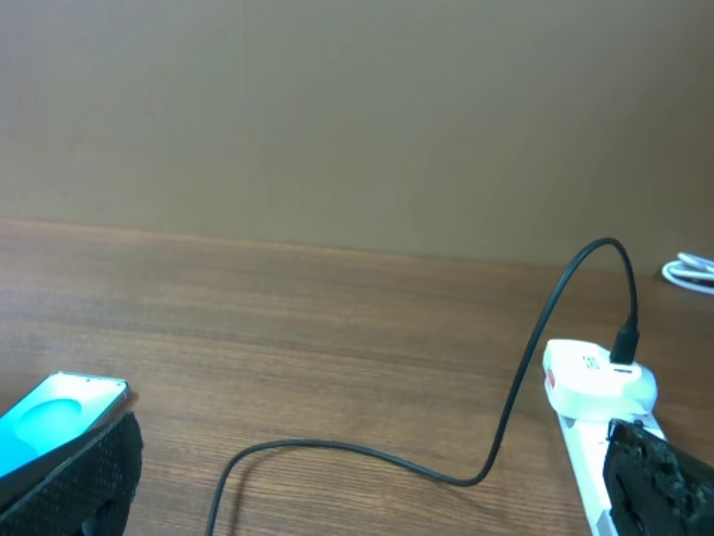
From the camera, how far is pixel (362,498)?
Somewhere near 30.1 cm.
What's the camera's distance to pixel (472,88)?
54.6 cm.
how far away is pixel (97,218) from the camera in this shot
68.6 cm or so.
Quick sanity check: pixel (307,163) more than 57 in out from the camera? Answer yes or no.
No
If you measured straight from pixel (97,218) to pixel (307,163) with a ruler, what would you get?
Estimated: 31.6 cm.
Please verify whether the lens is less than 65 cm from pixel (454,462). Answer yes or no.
Yes
